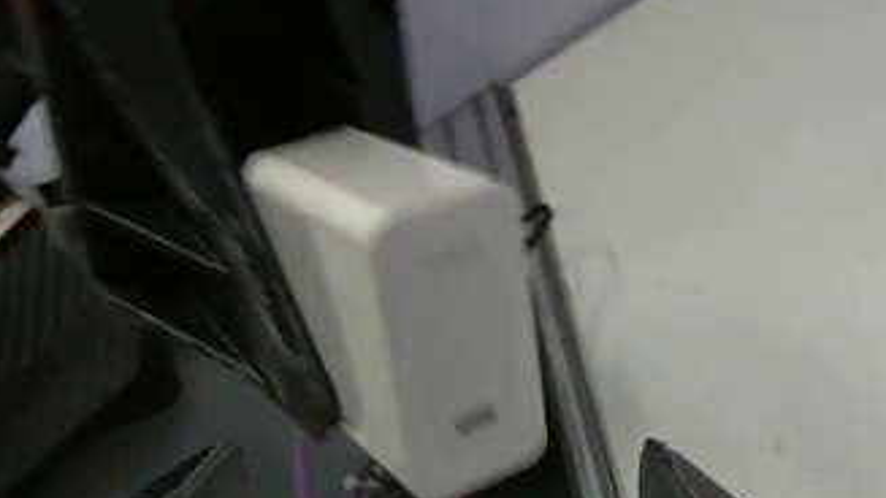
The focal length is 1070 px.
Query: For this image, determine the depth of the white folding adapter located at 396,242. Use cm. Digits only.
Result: 17.1
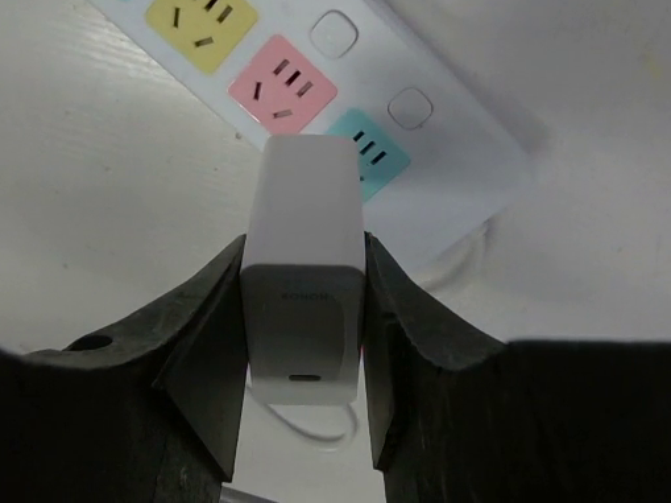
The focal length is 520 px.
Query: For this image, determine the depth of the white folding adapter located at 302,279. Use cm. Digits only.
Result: 11.5
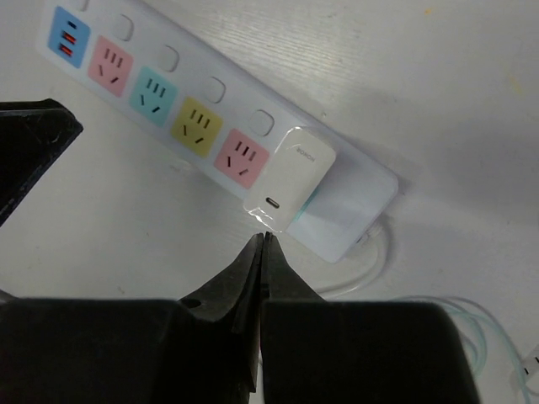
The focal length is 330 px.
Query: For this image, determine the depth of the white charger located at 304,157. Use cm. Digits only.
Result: 16.9
